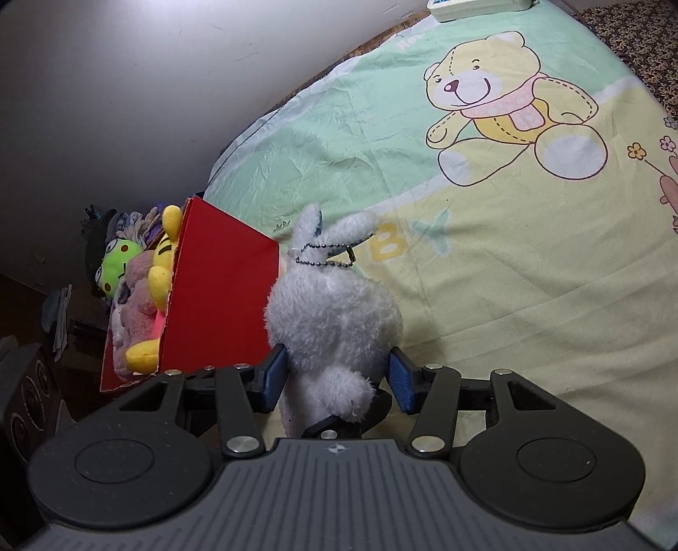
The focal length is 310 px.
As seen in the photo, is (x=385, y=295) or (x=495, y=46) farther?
(x=495, y=46)

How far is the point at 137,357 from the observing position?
225mm

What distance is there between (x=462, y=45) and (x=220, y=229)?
382 millimetres

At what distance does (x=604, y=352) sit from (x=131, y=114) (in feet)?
3.116

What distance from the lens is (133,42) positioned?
424 millimetres

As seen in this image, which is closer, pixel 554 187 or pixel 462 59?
pixel 554 187

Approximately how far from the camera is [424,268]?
0.827 feet

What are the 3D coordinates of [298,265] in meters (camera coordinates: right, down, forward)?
(-0.019, -0.004, 0.148)

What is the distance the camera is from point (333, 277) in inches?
5.37

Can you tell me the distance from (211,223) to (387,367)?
260 mm

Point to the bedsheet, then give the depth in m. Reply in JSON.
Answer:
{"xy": [508, 263], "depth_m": 0.207}

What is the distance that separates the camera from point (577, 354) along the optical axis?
0.153 metres

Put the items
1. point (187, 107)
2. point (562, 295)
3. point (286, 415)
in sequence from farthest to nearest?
point (187, 107), point (562, 295), point (286, 415)

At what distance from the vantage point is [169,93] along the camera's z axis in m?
0.568

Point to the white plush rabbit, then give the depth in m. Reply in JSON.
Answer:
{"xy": [333, 321], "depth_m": 0.130}

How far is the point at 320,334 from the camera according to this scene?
0.427 feet

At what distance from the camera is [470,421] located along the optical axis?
0.183 metres

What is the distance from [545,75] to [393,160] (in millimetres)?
198

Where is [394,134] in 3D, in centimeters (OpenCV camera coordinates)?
(6.4, -16.0, 33.4)
